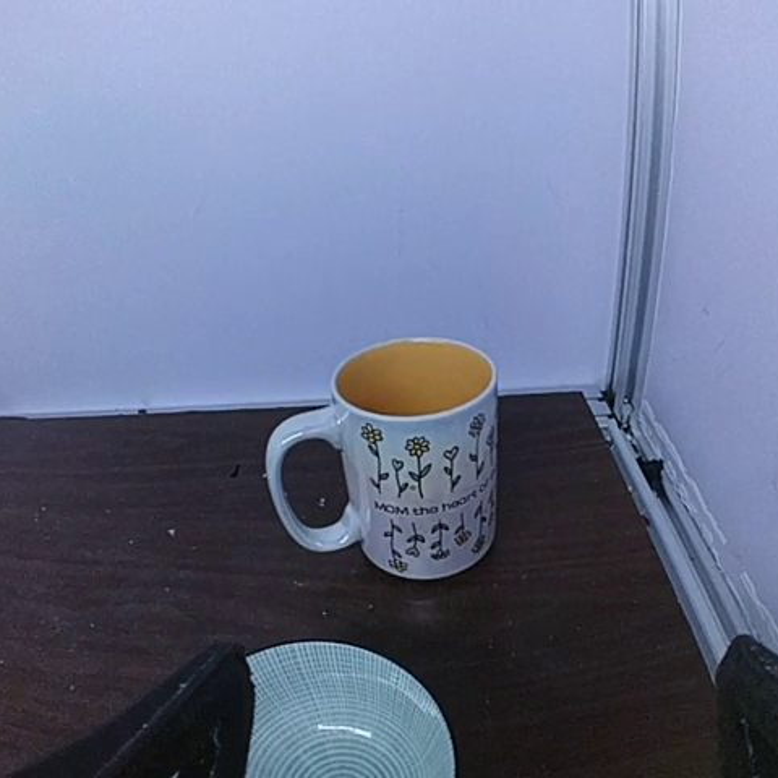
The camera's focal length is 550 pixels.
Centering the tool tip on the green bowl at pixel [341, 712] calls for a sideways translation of 0.058 m left.
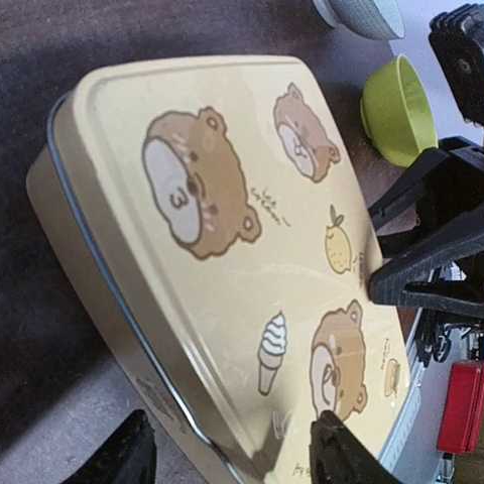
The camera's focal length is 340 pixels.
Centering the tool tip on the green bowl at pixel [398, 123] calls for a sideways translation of 0.134 m right.
